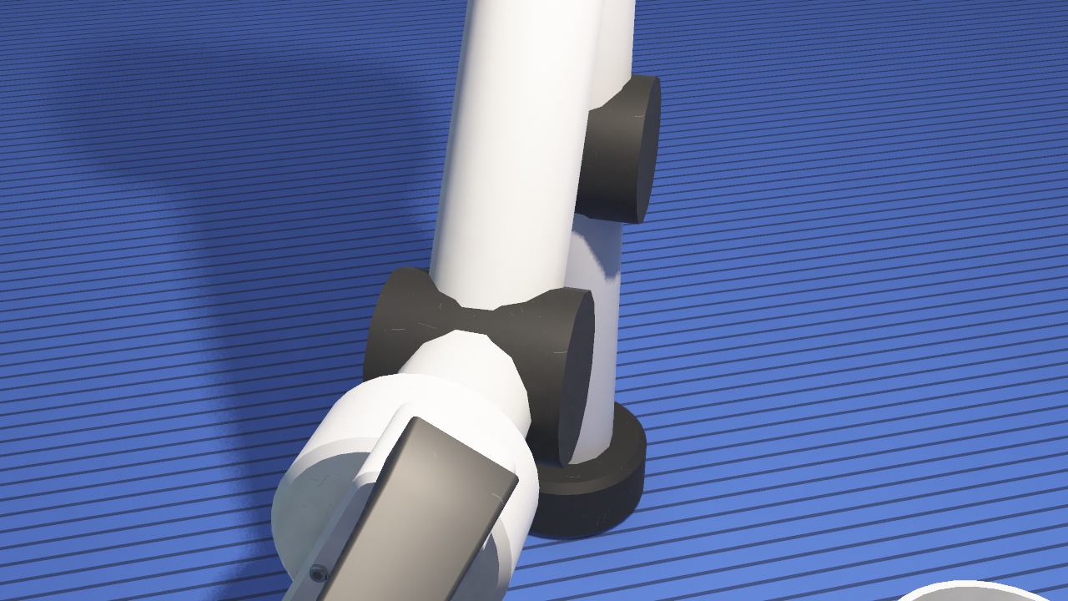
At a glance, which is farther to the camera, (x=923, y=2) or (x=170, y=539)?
(x=923, y=2)

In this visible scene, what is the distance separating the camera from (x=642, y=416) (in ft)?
2.339

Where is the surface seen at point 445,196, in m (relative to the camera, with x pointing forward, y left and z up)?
(0.450, 0.031, 0.037)

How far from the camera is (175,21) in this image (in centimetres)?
122.8

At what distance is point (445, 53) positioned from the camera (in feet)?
3.818

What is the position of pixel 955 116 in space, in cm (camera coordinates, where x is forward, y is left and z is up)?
(105.3, -35.2, 15.4)

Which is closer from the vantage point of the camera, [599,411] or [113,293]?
[599,411]

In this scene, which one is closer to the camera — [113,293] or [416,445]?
[416,445]

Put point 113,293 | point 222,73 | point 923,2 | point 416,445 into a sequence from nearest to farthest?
point 416,445 → point 113,293 → point 222,73 → point 923,2

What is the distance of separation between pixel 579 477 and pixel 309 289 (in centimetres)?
28.3

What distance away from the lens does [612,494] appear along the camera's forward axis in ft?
2.038

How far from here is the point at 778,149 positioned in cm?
99.9

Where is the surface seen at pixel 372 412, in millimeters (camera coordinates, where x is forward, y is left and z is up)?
(364, 47, -32)

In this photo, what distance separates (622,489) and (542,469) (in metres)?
0.041

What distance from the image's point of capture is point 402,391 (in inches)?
14.68

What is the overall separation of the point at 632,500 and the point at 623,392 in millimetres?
106

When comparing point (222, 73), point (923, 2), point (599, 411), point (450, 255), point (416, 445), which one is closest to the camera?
point (416, 445)

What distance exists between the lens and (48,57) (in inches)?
45.30

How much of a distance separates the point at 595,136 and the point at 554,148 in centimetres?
8.4

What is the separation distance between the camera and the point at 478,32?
44.3cm

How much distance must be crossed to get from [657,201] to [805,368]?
219 millimetres

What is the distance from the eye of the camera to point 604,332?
0.590m

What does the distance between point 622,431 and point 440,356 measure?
247mm
